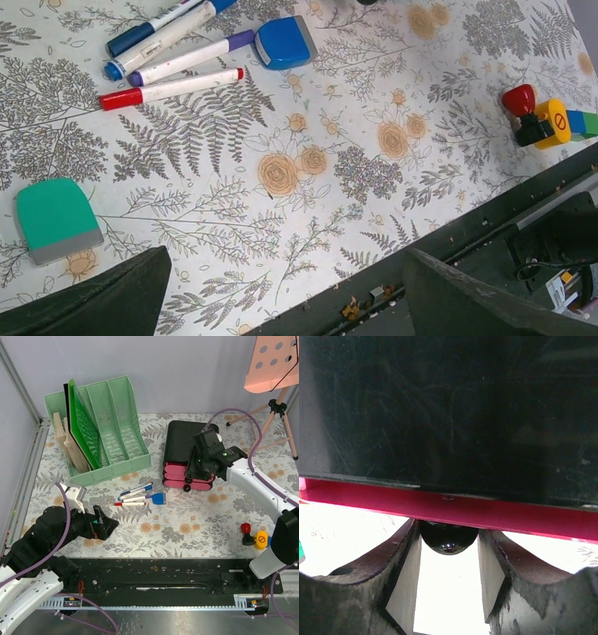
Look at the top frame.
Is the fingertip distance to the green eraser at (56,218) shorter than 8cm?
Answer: no
